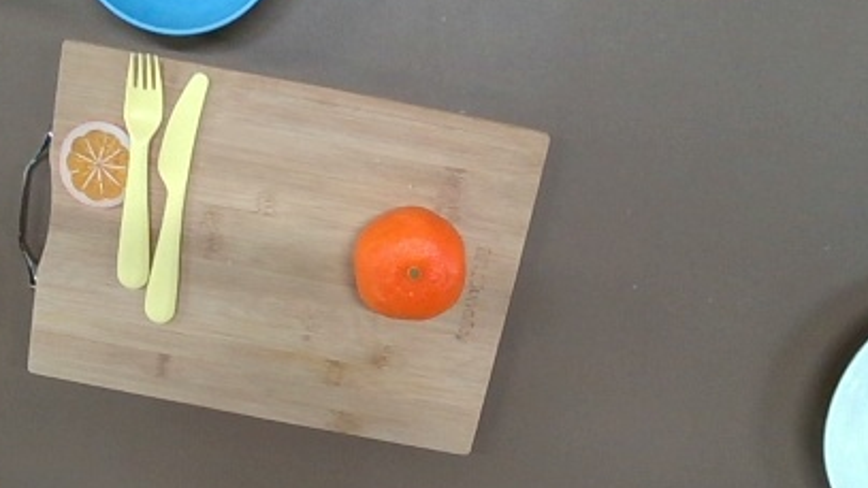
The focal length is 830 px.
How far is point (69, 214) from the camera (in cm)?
56.7
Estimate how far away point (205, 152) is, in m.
0.556
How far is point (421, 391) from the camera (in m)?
0.595
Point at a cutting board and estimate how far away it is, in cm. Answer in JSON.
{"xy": [274, 339], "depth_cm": 58.8}
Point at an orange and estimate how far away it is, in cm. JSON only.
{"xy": [410, 252], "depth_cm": 51.0}
